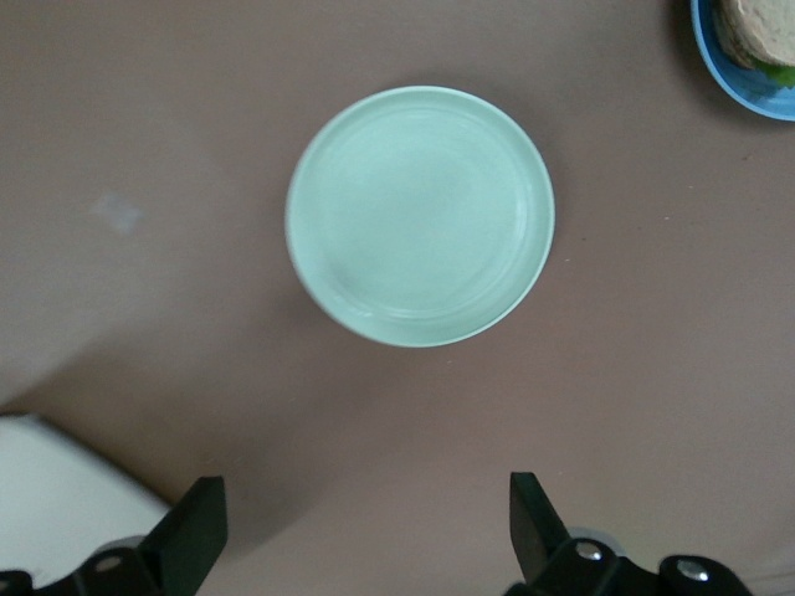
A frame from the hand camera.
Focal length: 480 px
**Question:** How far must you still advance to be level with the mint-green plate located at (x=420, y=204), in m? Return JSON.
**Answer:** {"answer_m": 0.219}

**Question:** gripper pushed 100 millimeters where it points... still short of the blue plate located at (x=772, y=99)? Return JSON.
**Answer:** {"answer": true}

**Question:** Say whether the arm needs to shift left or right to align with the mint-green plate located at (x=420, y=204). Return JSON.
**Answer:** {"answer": "right"}

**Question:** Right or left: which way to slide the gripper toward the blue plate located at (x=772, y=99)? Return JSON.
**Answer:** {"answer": "right"}

